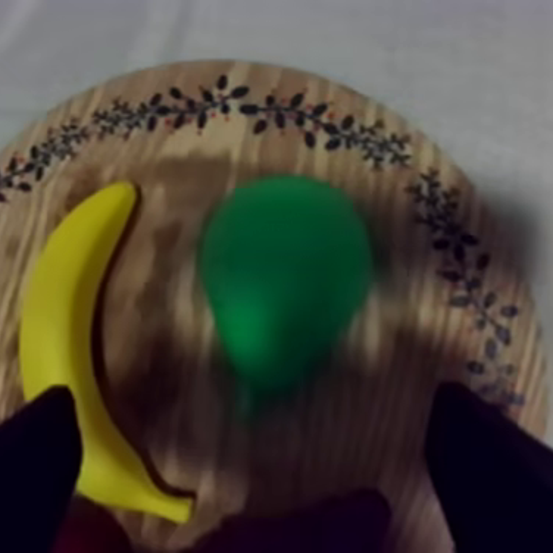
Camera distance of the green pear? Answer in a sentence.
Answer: I'd estimate 7.5 inches.
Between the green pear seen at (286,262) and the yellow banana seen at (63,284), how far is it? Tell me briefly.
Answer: Just about 3.9 inches.
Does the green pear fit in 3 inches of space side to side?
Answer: yes
